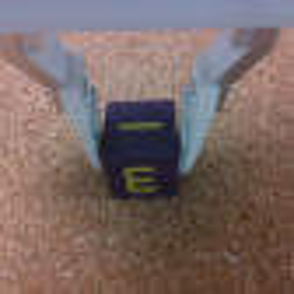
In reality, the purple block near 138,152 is 3.4 cm wide.
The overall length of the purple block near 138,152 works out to 4.9 cm.
